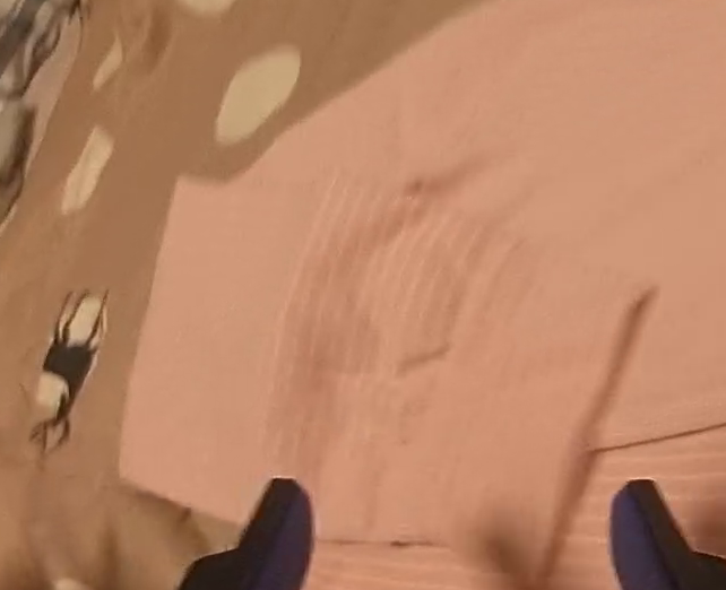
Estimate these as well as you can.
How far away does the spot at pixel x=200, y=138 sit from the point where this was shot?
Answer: The spot at pixel x=200, y=138 sits about 42.4 centimetres away.
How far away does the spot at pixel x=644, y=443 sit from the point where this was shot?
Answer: The spot at pixel x=644, y=443 sits about 16.9 centimetres away.
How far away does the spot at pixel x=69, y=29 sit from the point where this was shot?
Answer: The spot at pixel x=69, y=29 sits about 86.7 centimetres away.
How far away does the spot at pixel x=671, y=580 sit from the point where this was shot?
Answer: The spot at pixel x=671, y=580 sits about 8.3 centimetres away.
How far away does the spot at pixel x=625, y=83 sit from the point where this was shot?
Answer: The spot at pixel x=625, y=83 sits about 23.0 centimetres away.
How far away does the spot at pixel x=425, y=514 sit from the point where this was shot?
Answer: The spot at pixel x=425, y=514 sits about 19.9 centimetres away.
